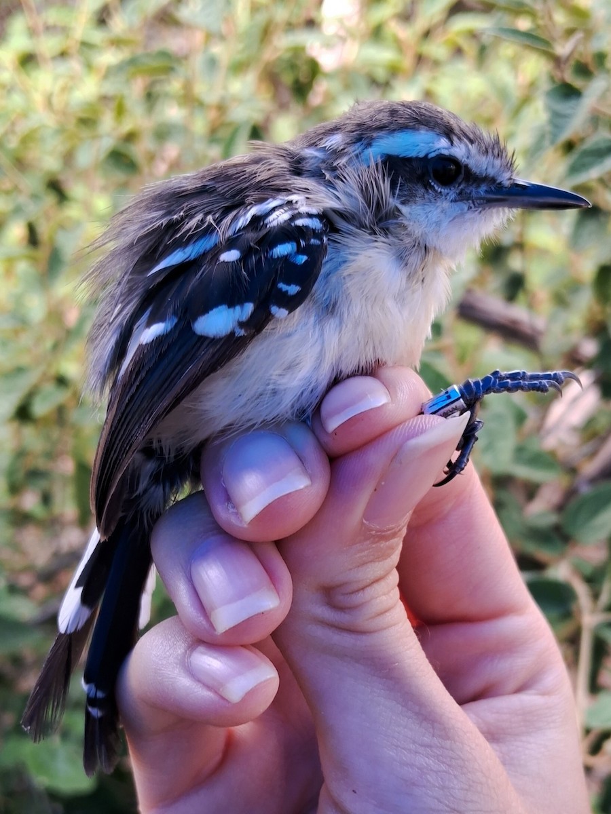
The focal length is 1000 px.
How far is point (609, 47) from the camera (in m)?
0.155
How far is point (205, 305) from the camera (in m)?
0.132
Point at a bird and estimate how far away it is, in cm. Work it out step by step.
Position in the image: (261, 334)
Endpoints: (22, 720), (432, 105)
Size in pixels = √((432 − 22)² + (720 − 105)²) = 739 px
True size ≈ 10.4 cm
Depth = focal length × true size ÷ size in pixels = 1000 × 10.4 ÷ 739 = 14.1 cm
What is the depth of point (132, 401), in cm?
13.6
